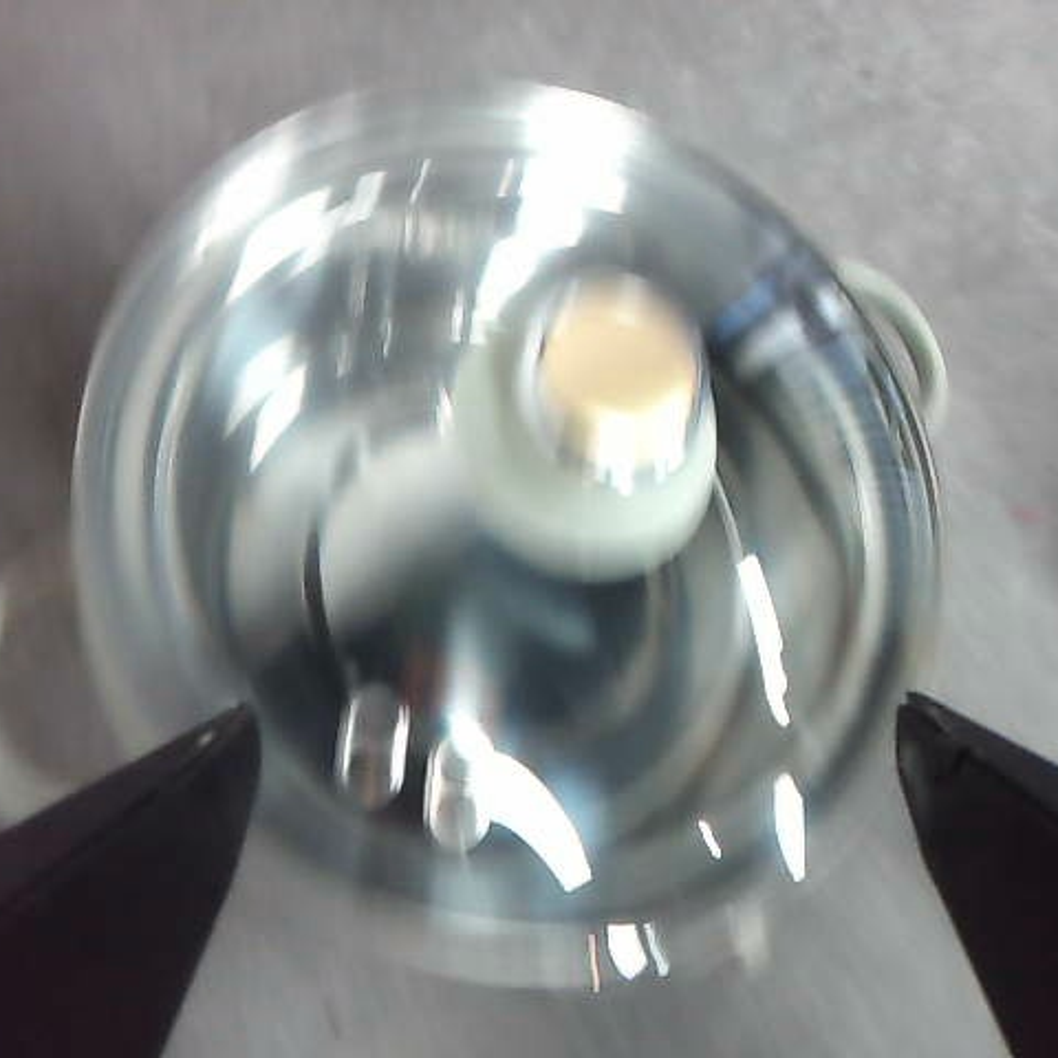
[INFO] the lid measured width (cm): 24.4
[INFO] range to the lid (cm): 25.8
